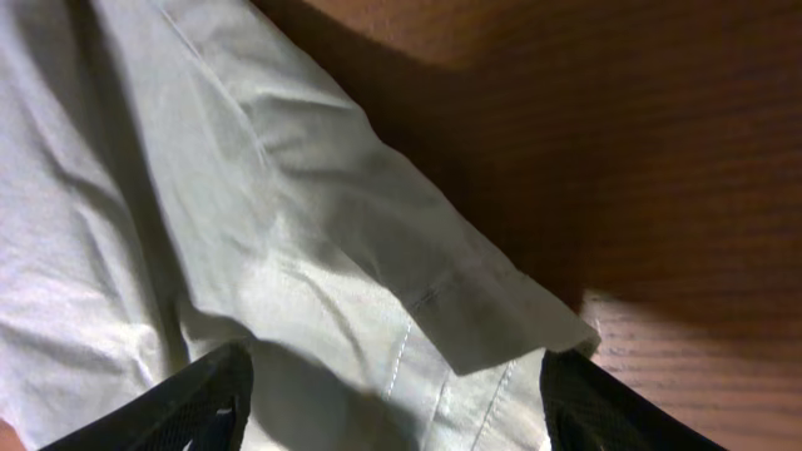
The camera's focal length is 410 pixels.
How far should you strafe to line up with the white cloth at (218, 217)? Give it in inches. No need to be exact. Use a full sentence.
The horizontal offset in the image from the tool tip to the white cloth at (218, 217) is 3 inches left.
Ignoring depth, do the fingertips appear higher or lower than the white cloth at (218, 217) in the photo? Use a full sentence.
In the photo, the fingertips appear lower than the white cloth at (218, 217).
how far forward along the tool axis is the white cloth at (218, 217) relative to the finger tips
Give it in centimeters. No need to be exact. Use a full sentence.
Depth-wise, along the approach, the white cloth at (218, 217) lies in front of the fingers by 7 centimeters.
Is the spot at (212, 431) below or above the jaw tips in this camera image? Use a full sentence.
The spot at (212, 431) appears below the jaw tips in the camera image.
